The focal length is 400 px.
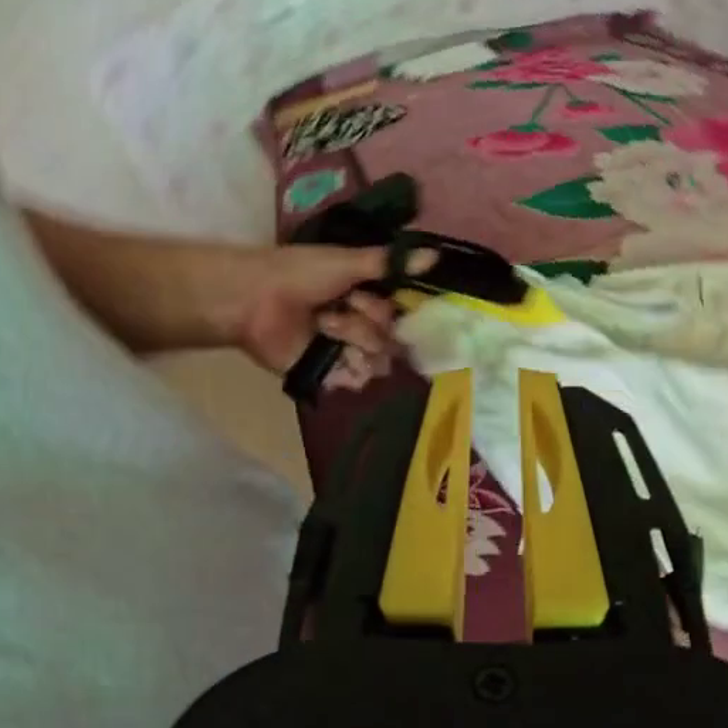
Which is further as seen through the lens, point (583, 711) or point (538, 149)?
point (538, 149)

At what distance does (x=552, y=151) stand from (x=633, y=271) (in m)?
0.515

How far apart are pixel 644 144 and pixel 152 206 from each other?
2624 millimetres

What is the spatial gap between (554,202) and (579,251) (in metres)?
0.180

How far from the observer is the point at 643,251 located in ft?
1.854

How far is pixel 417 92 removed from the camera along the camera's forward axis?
1.440m

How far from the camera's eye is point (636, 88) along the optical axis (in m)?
1.014

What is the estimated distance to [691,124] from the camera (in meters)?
0.787

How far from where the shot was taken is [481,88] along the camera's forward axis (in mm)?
1290

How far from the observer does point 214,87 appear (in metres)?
1.866

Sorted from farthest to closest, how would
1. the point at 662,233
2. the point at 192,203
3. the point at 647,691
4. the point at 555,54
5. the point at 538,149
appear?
the point at 192,203, the point at 555,54, the point at 538,149, the point at 662,233, the point at 647,691

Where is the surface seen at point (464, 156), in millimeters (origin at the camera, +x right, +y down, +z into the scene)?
(237, -555, 958)

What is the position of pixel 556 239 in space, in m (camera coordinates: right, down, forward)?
(0.345, -0.240, 0.655)

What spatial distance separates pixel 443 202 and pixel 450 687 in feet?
3.001

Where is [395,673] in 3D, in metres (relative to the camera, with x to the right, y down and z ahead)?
(0.001, 0.043, 0.046)

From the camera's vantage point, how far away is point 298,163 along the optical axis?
127.4 cm

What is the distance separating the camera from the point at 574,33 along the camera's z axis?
5.021 ft

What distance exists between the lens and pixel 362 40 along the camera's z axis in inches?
67.68

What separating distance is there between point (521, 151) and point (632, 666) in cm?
110.9

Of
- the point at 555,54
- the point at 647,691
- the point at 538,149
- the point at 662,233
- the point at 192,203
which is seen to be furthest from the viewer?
the point at 192,203

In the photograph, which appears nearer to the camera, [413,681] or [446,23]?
[413,681]

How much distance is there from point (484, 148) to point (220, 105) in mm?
1726

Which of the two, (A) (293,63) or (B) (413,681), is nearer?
(B) (413,681)
